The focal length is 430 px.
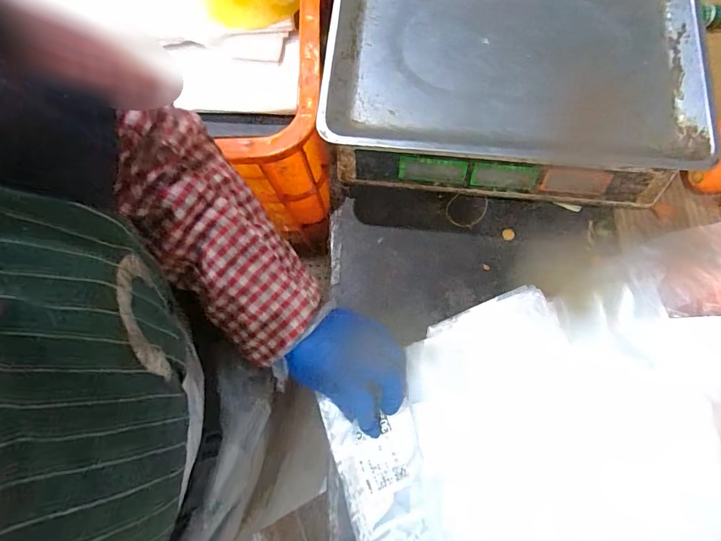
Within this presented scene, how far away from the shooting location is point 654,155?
13.28 inches

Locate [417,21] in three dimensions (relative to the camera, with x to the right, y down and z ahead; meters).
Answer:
(0.055, -0.238, 0.392)

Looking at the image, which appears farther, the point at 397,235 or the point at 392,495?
the point at 397,235

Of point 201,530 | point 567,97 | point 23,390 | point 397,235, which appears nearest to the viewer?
point 23,390

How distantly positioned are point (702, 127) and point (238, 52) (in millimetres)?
461

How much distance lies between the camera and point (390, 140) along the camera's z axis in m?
0.35

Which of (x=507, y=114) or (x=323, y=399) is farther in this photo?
(x=323, y=399)

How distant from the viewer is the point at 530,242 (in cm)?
43.2

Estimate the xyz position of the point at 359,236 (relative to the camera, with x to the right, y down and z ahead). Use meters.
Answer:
(0.000, -0.036, 0.445)

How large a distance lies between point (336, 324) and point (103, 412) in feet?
0.66

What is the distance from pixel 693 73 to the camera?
1.132ft

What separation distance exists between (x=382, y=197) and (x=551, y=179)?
0.17m

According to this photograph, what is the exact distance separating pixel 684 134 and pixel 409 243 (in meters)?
0.26

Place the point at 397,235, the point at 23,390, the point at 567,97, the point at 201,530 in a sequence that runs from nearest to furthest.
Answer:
the point at 23,390
the point at 201,530
the point at 567,97
the point at 397,235

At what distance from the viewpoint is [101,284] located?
182 millimetres

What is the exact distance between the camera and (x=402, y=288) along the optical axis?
427 millimetres

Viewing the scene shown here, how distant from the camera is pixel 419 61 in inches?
15.14

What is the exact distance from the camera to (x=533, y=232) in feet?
1.43

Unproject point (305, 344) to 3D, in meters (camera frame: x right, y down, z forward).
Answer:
(-0.043, 0.059, 0.359)

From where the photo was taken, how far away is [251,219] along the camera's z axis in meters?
0.34

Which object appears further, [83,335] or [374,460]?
[374,460]

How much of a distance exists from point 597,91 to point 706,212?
7.08 inches

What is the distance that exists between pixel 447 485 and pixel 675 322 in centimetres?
23.1
